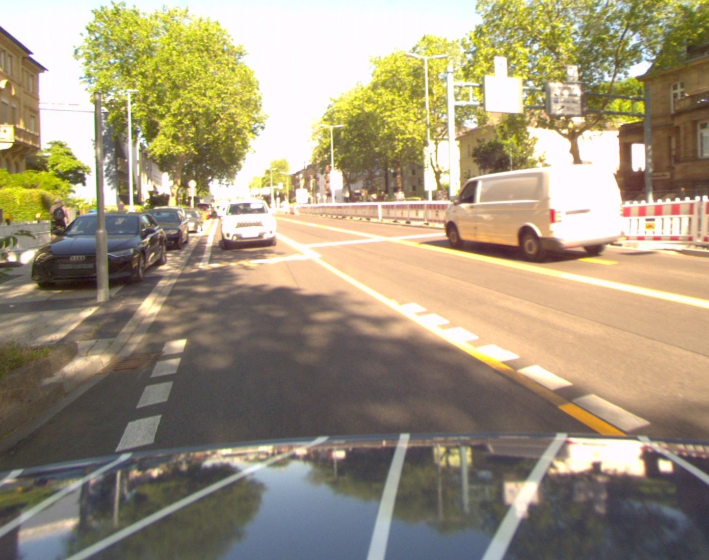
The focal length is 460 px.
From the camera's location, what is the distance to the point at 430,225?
68.7ft

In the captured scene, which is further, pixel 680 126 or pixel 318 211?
pixel 318 211

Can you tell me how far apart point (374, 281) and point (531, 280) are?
9.76 feet

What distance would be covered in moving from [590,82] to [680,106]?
8.61 metres

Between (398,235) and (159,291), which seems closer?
(159,291)

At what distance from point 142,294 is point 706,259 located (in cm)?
1086

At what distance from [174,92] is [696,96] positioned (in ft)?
131

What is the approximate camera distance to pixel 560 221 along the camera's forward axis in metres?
8.19

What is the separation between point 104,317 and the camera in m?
7.94

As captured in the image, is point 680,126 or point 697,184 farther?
point 680,126

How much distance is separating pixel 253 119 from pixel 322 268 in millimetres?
36661

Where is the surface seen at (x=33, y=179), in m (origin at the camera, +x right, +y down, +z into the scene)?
(-18.47, -6.09, 28.77)

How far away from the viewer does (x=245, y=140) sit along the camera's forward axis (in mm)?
46418

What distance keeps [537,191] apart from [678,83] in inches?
1415

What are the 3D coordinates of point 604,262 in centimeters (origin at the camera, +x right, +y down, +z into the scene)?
(528, -35, 929)

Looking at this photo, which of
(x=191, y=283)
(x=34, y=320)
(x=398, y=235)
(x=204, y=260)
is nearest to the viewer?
(x=34, y=320)

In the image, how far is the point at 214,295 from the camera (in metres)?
9.33

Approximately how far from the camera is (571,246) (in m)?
8.09

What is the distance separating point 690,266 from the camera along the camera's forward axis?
829 cm

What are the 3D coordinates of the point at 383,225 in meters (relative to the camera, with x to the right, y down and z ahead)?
(1.69, -2.99, 25.20)

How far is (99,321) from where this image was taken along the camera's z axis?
25.3ft

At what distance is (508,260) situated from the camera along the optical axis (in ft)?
34.2

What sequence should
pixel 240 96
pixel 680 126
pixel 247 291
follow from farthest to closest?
pixel 240 96 → pixel 680 126 → pixel 247 291
